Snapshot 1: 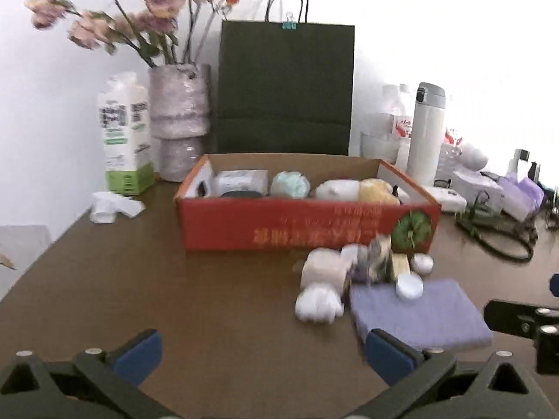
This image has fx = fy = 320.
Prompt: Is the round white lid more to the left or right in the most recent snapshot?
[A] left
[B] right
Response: [B] right

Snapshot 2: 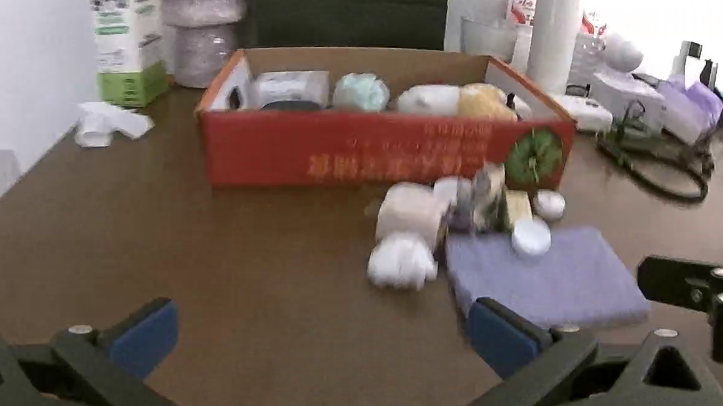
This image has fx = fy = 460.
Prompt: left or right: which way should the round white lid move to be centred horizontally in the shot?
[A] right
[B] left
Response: [B] left

